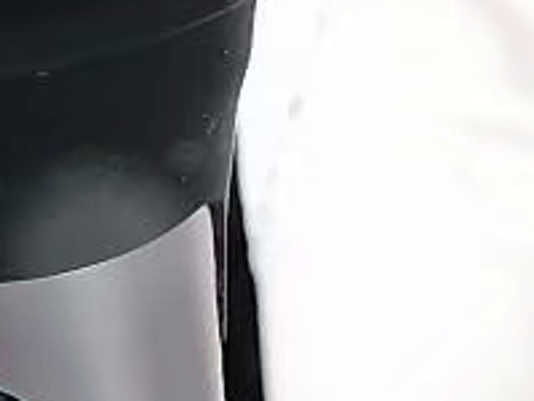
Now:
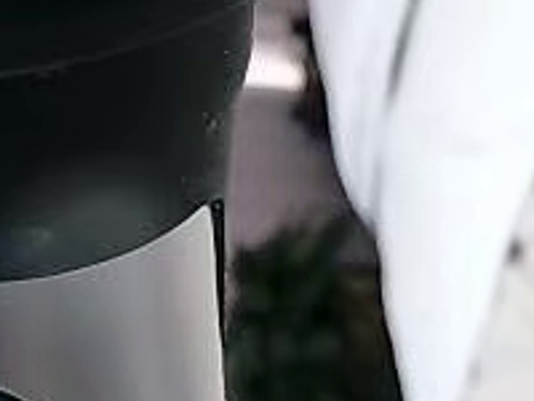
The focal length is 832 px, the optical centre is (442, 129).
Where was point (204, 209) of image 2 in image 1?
on the gripper
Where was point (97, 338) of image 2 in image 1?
on the gripper
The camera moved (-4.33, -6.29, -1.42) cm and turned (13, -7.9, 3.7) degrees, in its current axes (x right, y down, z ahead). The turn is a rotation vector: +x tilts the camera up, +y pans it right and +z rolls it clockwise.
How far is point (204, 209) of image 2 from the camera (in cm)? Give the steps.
Match in image 1: it moves with the camera, so can't triangulate
Depth by eye: about 6.8 cm
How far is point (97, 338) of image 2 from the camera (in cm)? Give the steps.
Match in image 1: it moves with the camera, so can't triangulate
Depth by eye: about 6.4 cm
